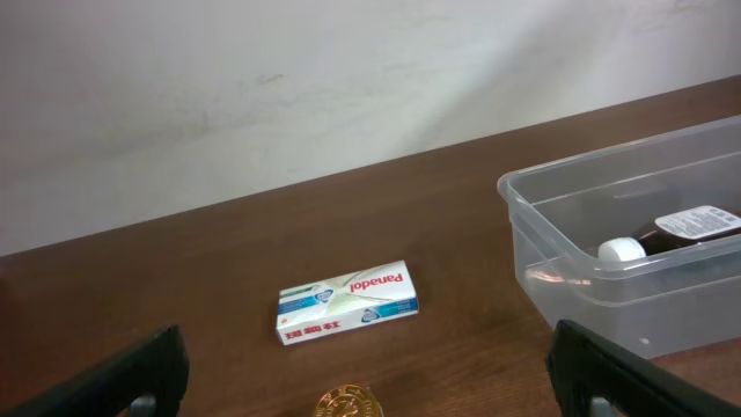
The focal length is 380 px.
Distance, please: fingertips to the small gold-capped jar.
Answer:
Approximately 144mm.
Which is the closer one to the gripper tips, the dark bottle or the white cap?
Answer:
The white cap is the nearer one.
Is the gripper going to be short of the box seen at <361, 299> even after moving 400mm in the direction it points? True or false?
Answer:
False.
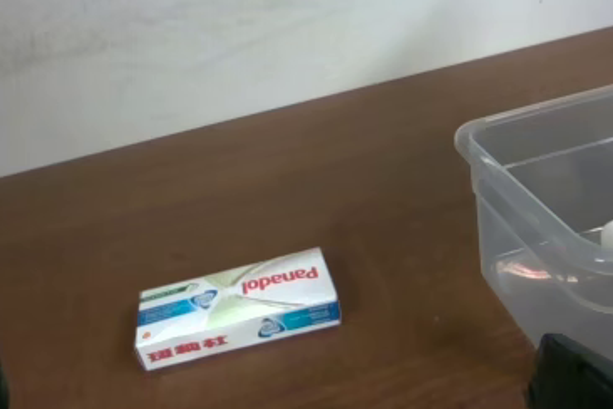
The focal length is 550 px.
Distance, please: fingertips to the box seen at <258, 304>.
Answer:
Approximately 235mm.
